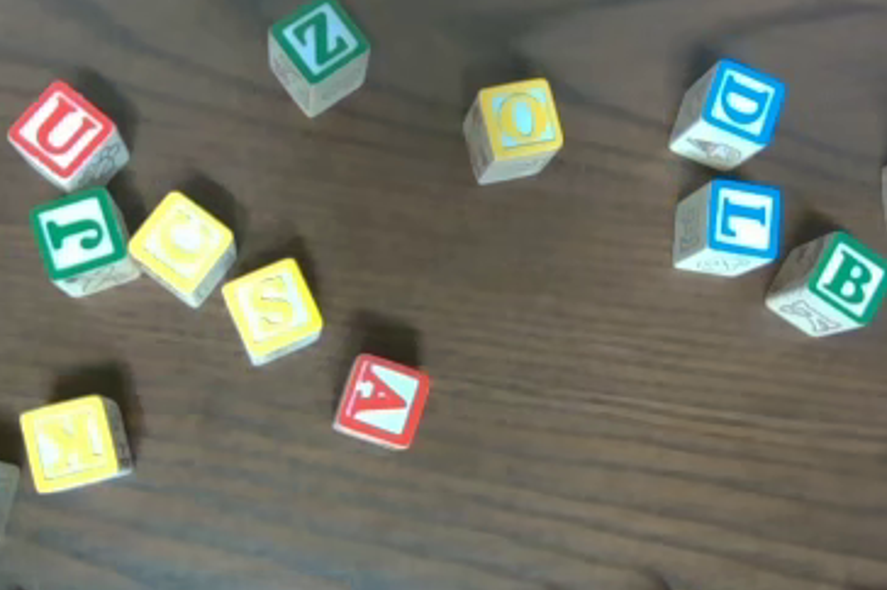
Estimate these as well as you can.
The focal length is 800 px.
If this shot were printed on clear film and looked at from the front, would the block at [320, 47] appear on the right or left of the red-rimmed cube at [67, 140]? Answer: Right
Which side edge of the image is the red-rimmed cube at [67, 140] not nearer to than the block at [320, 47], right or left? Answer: Right
